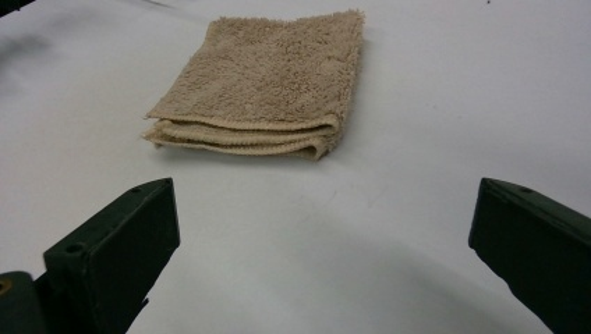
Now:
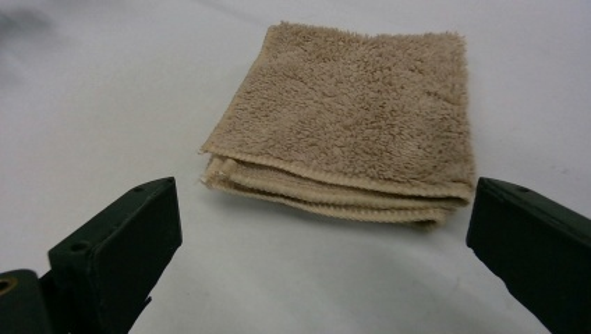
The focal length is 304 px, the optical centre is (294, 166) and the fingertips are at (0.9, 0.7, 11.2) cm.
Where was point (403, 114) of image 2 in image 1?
[304, 74]
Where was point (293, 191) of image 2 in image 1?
[211, 137]
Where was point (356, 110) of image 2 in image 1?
[268, 76]
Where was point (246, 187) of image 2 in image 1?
[175, 138]
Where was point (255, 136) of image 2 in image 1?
[188, 102]
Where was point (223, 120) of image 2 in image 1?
[167, 94]
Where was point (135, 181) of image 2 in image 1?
[103, 150]
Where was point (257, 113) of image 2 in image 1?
[192, 86]
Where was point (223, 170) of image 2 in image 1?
[158, 126]
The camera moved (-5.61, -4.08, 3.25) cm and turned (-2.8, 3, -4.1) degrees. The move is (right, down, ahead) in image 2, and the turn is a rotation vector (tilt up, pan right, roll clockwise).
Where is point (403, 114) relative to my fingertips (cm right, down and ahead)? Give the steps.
Match in image 1: (304, 74)
Lens distortion: small
Corrected for the turn = (304, 74) rotated by (2.8, -3, 4.1) degrees = (295, 58)
Disparity in x = 295 − 403 = -108 px
Pixels from centre = 295 − 294 = 1 px
Depth = (focal length × move right − pixels from centre × move ahead) / disparity = (304 × (-5.61) − 1 × 3.25) / (-108) = (-1705.44 − 3.25) / (-108) = -1708.69 / (-108) = 15.8 cm
Right of the camera = (x − centre x) × depth / focal length = (403 − 294) × 15.8 / 304 = 5.7 cm
Down from the camera = (y − centre y) × depth / focal length = (114 − 166) × 15.8 / 304 = -2.7 cm
Offset = (right, down, depth) − fingertips = (5.7, -2.7, 15.8) − (0.9, 0.7, 11.2) = (4.8, -3.4, 4.6) cm
Between the fingers? no
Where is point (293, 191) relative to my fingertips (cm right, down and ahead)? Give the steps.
Match in image 1: (211, 137)
Lens distortion: small
Corrected for the turn = (211, 137) rotated by (2.8, -3, 4.1) degrees = (196, 115)
Disparity in x = 196 − 293 = -97 px
Pixels from centre = 196 − 294 = -98 px
Depth = (focal length × move right − pixels from centre × move ahead) / disparity = (304 × (-5.61) − (-98) × 3.25) / (-97) = (-1705.44 − (-318.5)) / (-97) = -1386.94 / (-97) = 14.3 cm
Right of the camera = (x − centre x) × depth / focal length = (293 − 294) × 14.3 / 304 = 0.0 cm
Down from the camera = (y − centre y) × depth / focal length = (191 − 166) × 14.3 / 304 = 1.2 cm
Offset = (right, down, depth) − fingertips = (0.0, 1.2, 14.3) − (0.9, 0.7, 11.2) = (-0.9, 0.5, 3.1) cm
Between the fingers? no
